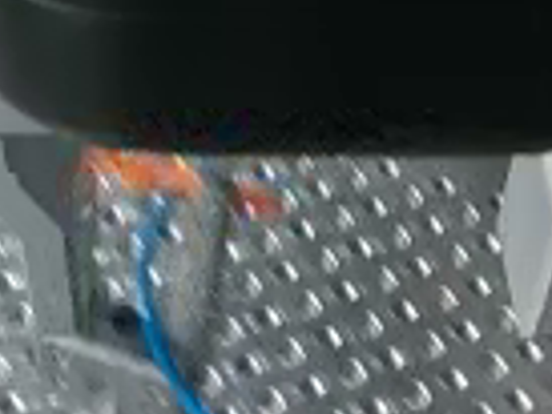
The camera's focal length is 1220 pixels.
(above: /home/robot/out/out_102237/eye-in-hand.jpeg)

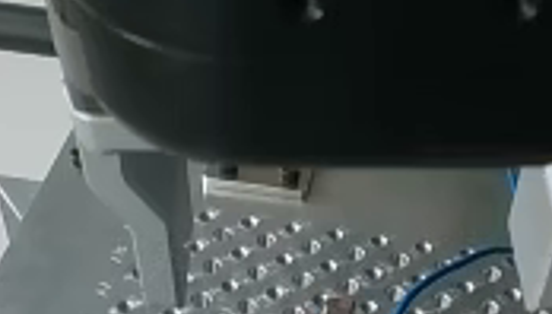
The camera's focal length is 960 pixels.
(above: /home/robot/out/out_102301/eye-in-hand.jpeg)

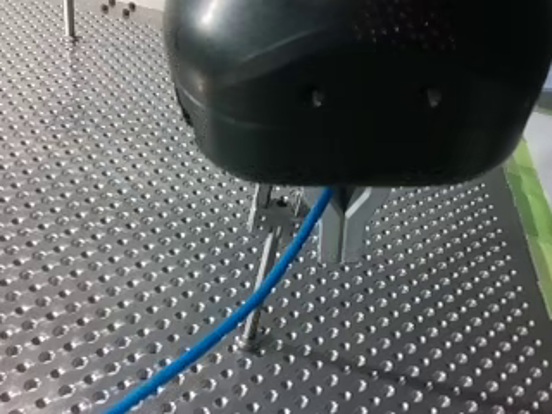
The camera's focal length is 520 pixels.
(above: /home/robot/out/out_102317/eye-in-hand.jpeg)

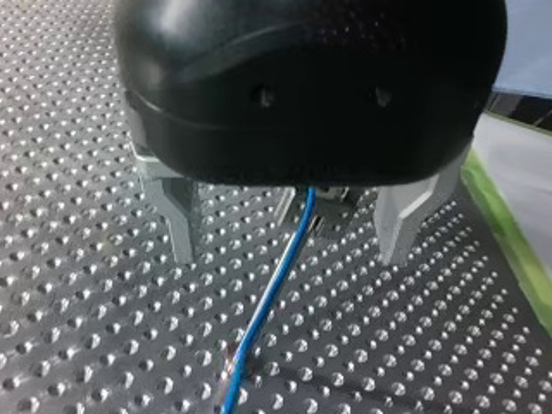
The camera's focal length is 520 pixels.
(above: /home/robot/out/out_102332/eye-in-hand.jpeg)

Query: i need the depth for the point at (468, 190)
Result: Depth: 57.0 cm.
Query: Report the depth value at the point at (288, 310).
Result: It's 33.4 cm away.
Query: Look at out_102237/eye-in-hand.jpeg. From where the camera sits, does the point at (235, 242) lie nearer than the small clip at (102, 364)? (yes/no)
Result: no
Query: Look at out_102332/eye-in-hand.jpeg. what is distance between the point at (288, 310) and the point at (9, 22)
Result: Best guess: 40.9 cm.
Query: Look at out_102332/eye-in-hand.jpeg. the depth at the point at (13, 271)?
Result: Looks like 28.4 cm.
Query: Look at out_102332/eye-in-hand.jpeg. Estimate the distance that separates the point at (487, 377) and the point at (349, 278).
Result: About 11.0 cm apart.
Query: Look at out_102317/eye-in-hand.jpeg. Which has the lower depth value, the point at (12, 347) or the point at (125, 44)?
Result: the point at (12, 347)
